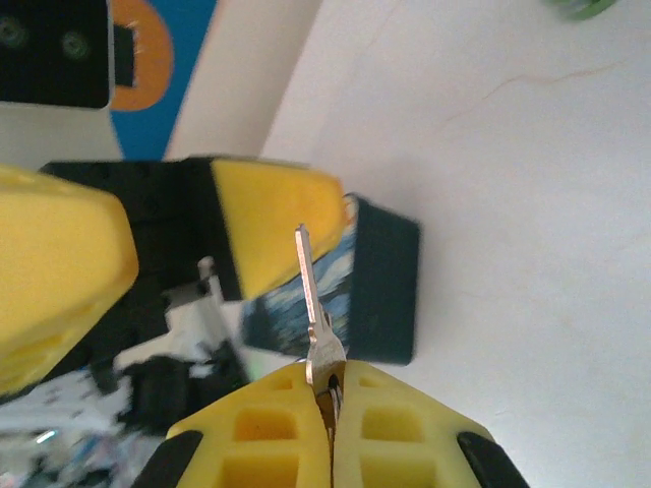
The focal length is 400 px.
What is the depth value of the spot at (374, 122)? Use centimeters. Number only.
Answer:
43.2
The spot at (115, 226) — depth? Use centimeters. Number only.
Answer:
6.7
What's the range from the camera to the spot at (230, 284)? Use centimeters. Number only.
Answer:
15.5
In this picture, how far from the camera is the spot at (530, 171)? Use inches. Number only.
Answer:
10.8
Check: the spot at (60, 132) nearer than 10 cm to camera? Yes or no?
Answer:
no
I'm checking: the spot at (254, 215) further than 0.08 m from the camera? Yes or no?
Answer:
yes
